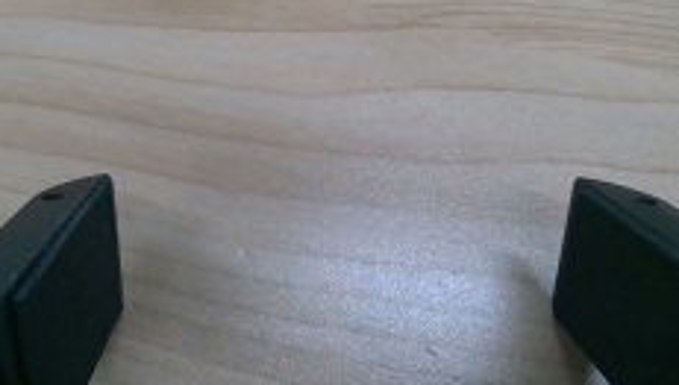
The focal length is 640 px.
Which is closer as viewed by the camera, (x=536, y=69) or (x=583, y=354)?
(x=583, y=354)

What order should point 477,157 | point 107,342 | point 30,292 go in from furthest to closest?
point 477,157 → point 107,342 → point 30,292

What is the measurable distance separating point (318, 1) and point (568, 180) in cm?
6.2

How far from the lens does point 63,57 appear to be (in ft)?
0.403

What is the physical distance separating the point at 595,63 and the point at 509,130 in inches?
1.02

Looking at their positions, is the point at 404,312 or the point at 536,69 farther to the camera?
the point at 536,69

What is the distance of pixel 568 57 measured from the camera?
13.2cm

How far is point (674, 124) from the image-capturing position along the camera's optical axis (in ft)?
0.413

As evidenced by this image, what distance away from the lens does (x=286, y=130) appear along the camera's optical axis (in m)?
0.118

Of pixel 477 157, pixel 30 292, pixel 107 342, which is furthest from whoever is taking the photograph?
pixel 477 157

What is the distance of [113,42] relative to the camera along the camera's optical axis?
125mm

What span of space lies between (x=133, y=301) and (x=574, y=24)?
0.103 m

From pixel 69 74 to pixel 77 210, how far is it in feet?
0.181

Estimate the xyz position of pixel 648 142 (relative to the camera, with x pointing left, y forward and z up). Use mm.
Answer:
(-57, 123, 9)

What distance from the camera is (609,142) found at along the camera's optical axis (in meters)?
0.123

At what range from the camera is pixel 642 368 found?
0.251ft

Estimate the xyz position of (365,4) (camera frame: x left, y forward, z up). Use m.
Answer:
(-0.005, 0.135, 0.040)

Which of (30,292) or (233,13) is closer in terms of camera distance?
(30,292)

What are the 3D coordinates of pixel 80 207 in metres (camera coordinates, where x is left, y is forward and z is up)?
(0.032, 0.077, -0.002)

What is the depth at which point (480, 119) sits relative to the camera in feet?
0.403

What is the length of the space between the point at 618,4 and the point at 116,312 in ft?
0.391

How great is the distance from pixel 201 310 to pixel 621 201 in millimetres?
62

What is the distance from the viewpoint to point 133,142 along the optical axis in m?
0.115
